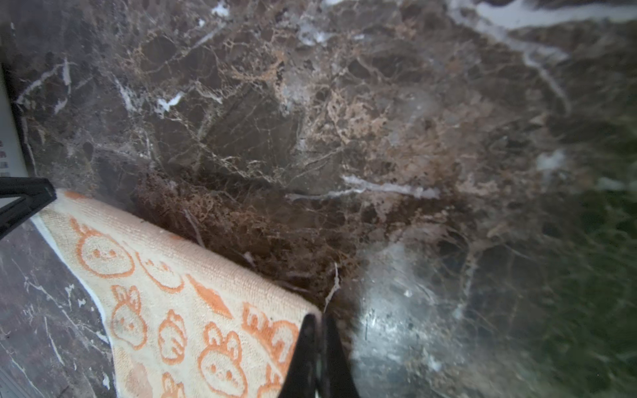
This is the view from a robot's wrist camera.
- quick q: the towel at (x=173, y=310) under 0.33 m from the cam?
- Yes
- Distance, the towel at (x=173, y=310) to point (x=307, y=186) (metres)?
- 0.165 m
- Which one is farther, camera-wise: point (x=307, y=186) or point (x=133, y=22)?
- Point (x=133, y=22)
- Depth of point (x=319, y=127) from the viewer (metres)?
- 0.121 m
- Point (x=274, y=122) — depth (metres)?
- 0.130 m
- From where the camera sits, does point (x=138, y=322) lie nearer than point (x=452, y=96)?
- No
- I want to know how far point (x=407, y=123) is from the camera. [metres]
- 0.105 m
